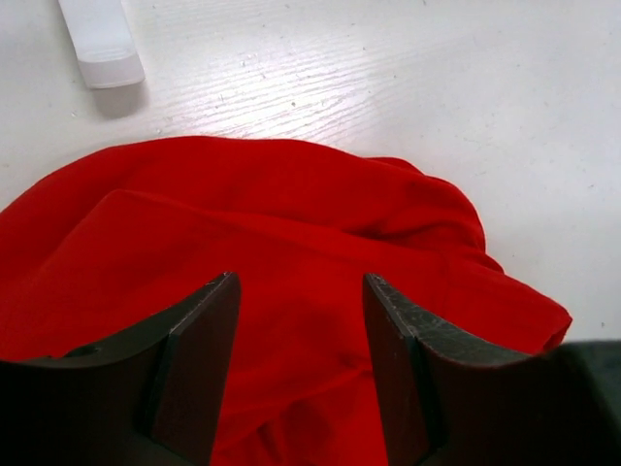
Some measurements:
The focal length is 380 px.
(1) Is the distance from the camera to the point at <91, 189> greater than the distance to the point at <527, 166>? (Y/N)
Solution: N
(2) Which is closer to where the photo was taken from, the point at <377, 37> or the point at <190, 325>?
Solution: the point at <190, 325>
(3) Straight-line distance, the point at <553, 345> to the point at <318, 222>?
Solution: around 16.7 centimetres
(4) What's the depth to the point at <318, 222>?
Solution: around 20.1 centimetres
